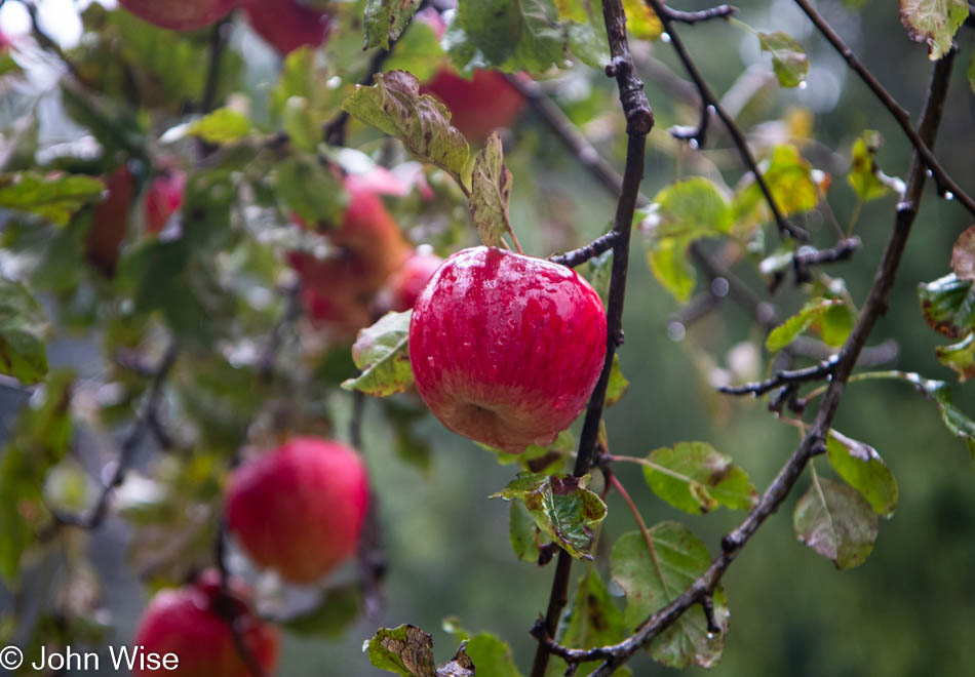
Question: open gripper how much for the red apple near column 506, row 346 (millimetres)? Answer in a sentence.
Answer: For the red apple near column 506, row 346, the width is 75 millimeters.

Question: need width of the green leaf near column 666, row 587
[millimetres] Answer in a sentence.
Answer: Measured across, the green leaf near column 666, row 587 comes to 39 millimeters.

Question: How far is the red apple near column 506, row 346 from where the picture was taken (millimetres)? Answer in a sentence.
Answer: The red apple near column 506, row 346 appears at a camera distance of 425 millimeters.

